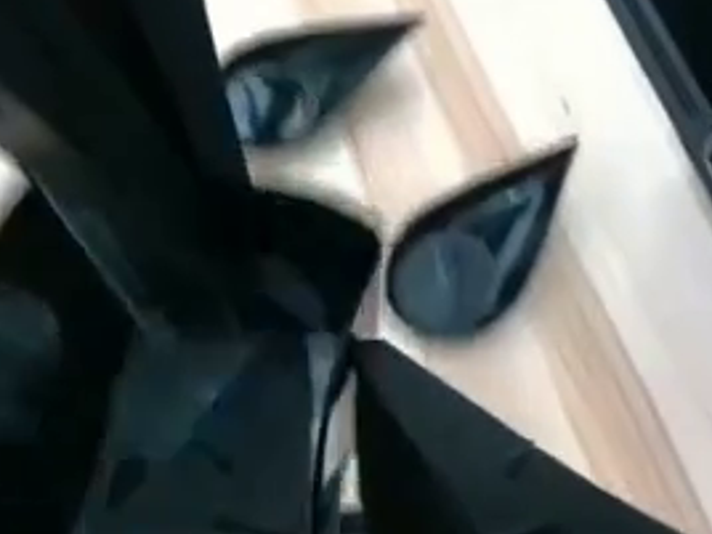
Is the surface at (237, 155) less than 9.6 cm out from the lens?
no
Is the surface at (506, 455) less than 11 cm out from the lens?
yes
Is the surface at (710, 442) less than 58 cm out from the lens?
yes
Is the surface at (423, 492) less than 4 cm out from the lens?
no
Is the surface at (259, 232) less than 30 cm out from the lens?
yes
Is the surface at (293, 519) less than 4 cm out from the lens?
no
